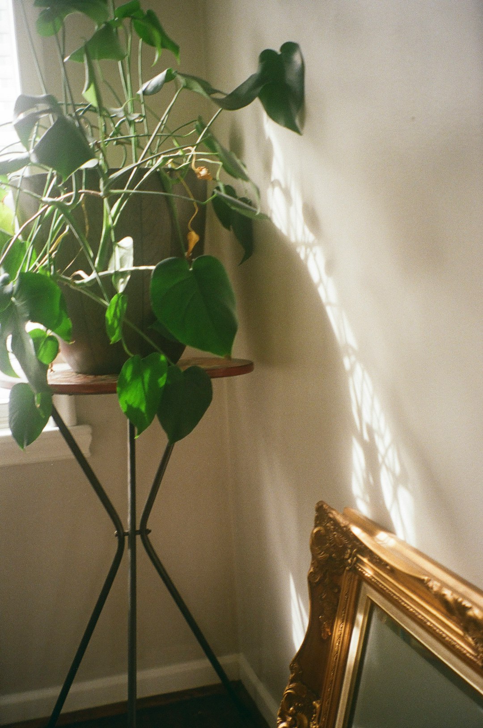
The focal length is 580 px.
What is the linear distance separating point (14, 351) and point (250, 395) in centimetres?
70

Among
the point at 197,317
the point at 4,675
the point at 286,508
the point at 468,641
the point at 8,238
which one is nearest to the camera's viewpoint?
the point at 468,641

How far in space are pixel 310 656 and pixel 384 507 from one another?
0.97 feet

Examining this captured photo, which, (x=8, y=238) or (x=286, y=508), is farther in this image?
(x=286, y=508)

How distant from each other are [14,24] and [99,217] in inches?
30.7

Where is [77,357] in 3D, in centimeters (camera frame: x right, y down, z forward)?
(-31, -1, 108)

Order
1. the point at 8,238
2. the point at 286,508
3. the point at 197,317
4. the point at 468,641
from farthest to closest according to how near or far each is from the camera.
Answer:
the point at 286,508, the point at 8,238, the point at 197,317, the point at 468,641

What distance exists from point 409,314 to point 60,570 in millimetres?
1199

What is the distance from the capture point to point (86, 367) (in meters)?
1.08

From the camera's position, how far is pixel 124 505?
5.04 ft

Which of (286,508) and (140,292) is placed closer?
(140,292)

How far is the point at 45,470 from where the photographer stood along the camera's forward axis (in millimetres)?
1477

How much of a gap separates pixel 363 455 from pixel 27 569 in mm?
1025

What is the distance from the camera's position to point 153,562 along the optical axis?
1.26 metres

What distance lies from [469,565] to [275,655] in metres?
0.84

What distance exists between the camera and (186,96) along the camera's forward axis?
150 centimetres

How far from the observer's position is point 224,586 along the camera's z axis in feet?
5.33

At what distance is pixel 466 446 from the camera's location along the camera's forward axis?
0.64 m

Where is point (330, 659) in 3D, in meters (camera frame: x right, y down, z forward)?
(0.13, 0.45, 0.88)

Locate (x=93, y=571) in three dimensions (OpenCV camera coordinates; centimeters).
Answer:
(-39, 55, 153)

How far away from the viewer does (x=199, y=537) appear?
1595 mm

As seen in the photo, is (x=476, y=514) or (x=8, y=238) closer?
(x=476, y=514)

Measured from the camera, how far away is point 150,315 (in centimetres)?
104
